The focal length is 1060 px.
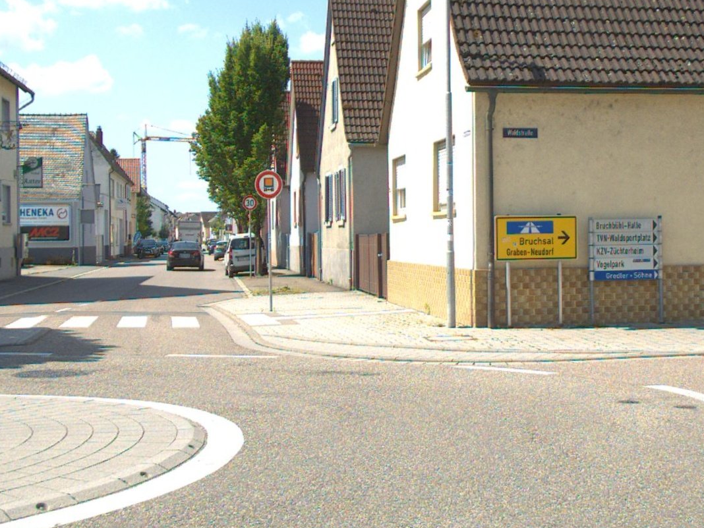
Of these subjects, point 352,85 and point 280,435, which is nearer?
point 280,435

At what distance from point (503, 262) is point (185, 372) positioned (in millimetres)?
6672

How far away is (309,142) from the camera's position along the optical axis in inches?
1752

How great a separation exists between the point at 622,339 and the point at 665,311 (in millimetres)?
2640

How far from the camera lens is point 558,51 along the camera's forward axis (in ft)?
58.0

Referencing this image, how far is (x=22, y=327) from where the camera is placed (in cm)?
1980

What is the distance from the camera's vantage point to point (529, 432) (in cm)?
805

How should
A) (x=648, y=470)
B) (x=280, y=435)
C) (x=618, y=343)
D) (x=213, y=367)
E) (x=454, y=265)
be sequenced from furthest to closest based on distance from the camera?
(x=454, y=265) → (x=618, y=343) → (x=213, y=367) → (x=280, y=435) → (x=648, y=470)

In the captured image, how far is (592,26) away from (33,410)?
41.4 feet

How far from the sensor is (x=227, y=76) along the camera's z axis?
43.8 m

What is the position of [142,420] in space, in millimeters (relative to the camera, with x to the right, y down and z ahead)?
(-1640, 1171, 8488)

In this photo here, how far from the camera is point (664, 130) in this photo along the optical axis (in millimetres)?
17821

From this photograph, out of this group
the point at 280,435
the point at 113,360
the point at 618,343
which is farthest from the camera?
the point at 618,343

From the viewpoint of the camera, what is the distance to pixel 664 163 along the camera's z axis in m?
17.8

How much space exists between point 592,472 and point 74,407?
4.56 metres

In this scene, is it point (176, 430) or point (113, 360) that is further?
point (113, 360)

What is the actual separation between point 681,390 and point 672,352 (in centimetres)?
417

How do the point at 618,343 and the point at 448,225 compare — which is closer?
the point at 618,343

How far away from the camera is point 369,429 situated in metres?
8.30

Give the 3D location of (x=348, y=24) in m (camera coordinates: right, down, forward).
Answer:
(-0.12, -7.28, 33.68)

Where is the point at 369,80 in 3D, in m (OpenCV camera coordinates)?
(0.53, -5.35, 32.35)

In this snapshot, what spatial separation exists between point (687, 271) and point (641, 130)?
242 cm

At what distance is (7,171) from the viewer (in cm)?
4555
